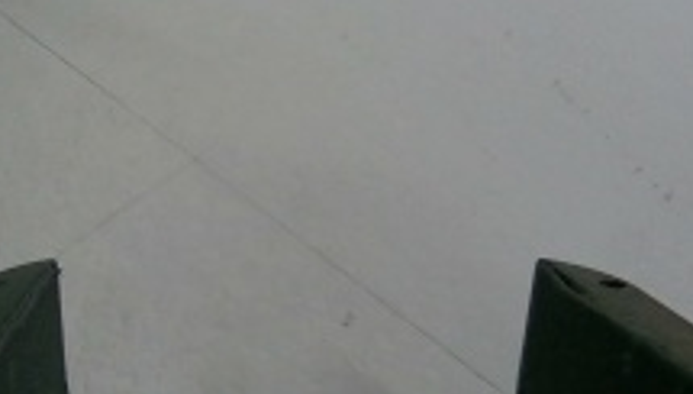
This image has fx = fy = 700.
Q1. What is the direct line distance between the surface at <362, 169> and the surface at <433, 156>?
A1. 18 millimetres

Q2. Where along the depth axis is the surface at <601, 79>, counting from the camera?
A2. 201 millimetres

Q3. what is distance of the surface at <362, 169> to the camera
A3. 165 millimetres

